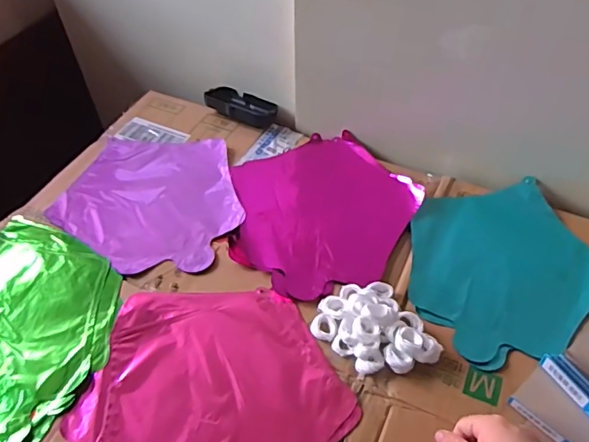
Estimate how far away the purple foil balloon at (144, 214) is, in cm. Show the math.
Opposite edges: (43, 214), (245, 214)
Physical span ≈ 25.8 cm
Span in pixels = 245 − 43 = 202 px
Focal length ≈ 510 px
Depth = focal length × physical span / span in pixels = 510 × 25.8 / 202 = 65.1 cm
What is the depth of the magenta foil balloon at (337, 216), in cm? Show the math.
Opposite edges: (236, 193), (424, 195)
Physical span ≈ 23.5 cm
Span in pixels = √((424 − 236)² + (195 − 193)²) = 188 px
Depth = focal length × physical span / span in pixels = 510 × 23.5 / 188 = 63.8 cm
